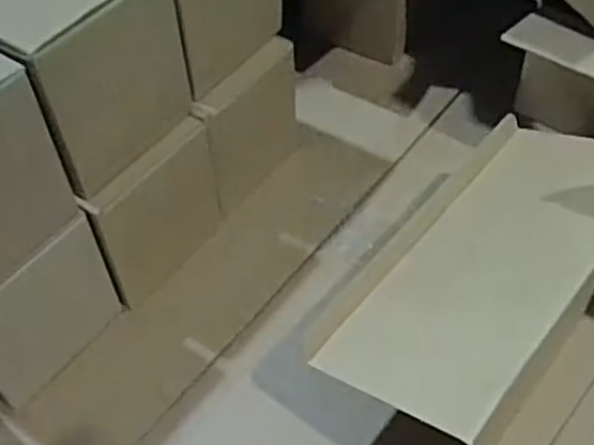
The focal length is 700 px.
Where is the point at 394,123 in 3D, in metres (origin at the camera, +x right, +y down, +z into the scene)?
(0.075, -0.076, 0.557)

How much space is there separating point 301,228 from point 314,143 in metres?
0.082

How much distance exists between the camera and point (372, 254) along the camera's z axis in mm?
464

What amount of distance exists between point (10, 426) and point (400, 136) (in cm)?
34.5

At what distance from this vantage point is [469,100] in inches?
22.40

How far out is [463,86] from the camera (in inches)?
22.66

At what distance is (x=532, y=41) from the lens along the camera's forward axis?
45.7 cm

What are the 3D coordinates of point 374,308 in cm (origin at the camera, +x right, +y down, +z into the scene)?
(3.9, 4.5, 35.9)

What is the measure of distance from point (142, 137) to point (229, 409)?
6.51 inches

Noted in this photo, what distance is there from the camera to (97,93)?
0.354 meters

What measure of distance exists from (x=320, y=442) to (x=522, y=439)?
0.109 metres

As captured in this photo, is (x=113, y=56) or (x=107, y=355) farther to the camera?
(x=107, y=355)

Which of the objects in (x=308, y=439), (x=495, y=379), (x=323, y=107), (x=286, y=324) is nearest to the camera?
(x=495, y=379)

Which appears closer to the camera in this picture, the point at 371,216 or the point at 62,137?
the point at 62,137

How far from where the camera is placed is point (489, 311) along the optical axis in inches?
13.29

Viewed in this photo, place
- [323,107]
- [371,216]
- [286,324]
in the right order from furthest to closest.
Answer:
[323,107], [371,216], [286,324]

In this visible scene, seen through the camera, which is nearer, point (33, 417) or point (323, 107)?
point (33, 417)

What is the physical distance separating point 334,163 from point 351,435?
21.9cm

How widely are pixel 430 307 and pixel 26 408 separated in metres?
0.242

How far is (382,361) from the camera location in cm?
32.7

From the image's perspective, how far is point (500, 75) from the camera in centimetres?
55.8

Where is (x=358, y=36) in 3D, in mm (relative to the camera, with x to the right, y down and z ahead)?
(51, -155, 604)

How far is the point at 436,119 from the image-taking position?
0.557 metres
